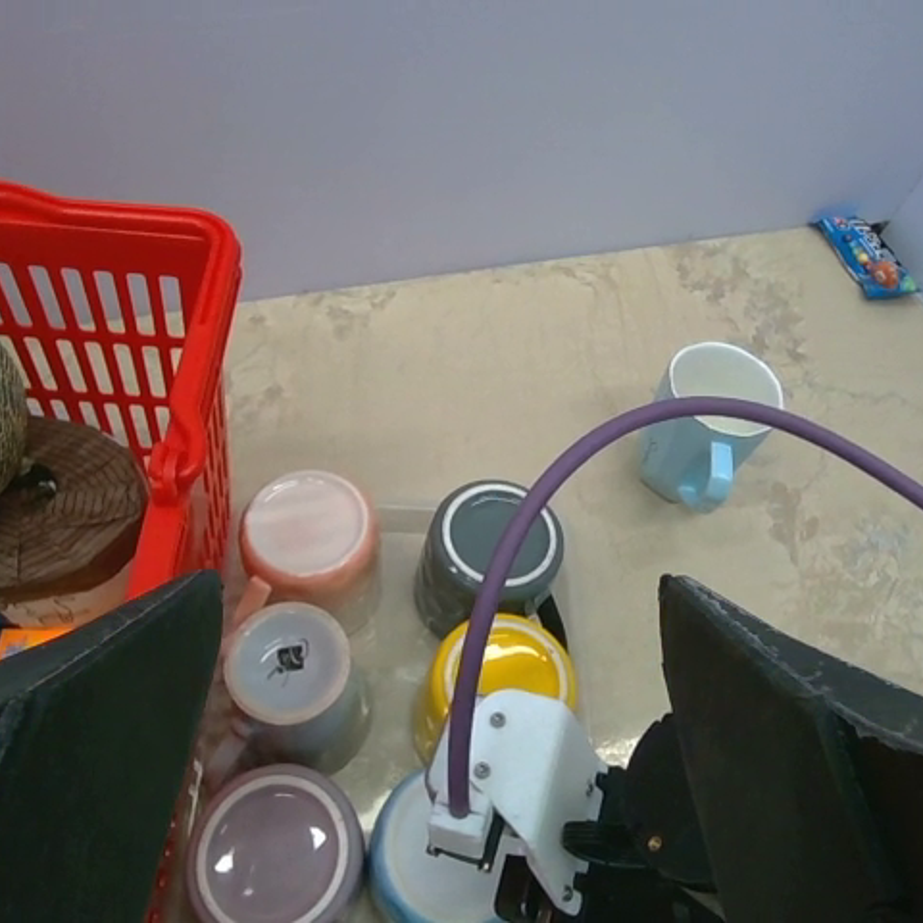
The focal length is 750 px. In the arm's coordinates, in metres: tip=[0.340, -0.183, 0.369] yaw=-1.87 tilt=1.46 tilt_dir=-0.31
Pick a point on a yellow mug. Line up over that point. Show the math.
Yellow mug: pixel (525, 658)
Going straight down, the gripper lands at: (392, 856)
Gap right in the picture ≈ 0.067 m
Gap up in the picture ≈ 0.090 m
Picture right, in the arm's axes = (cos(yaw), sin(yaw)) = (cos(-1.87), sin(-1.87)) = (-0.295, -0.956)
Picture up, in the arm's axes = (-sin(yaw), cos(yaw)) = (0.956, -0.295)
Move = gap right × picture right + gap up × picture up = 0.067 × (-0.295, -0.956) + 0.090 × (0.956, -0.295) = (0.066, -0.091) m
Goal = tip + move = (0.340, -0.183) + (0.066, -0.091) = (0.406, -0.274) m
Length of the move = √(0.066² + (-0.091)²) = 0.112 m
Already lined up (within 0.02 m)? 0.112 ≥ 0.02, so no
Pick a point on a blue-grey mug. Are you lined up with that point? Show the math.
Blue-grey mug: pixel (691, 460)
Going straight down, the gripper lands at: (392, 856)
Gap right in the picture ≈ 0.194 m
Gap up in the picture ≈ 0.244 m
Picture right, in the arm's axes = (cos(yaw), sin(yaw)) = (cos(-1.87), sin(-1.87)) = (-0.295, -0.956)
Picture up, in the arm's axes = (-sin(yaw), cos(yaw)) = (0.956, -0.295)
Move = gap right × picture right + gap up × picture up = 0.194 × (-0.295, -0.956) + 0.244 × (0.956, -0.295) = (0.176, -0.257) m
Goal = tip + move = (0.340, -0.183) + (0.176, -0.257) = (0.516, -0.440) m
Length of the move = √(0.176² + (-0.257)²) = 0.311 m
Lined up (within 0.02 m)? 0.311 ≥ 0.02, so no
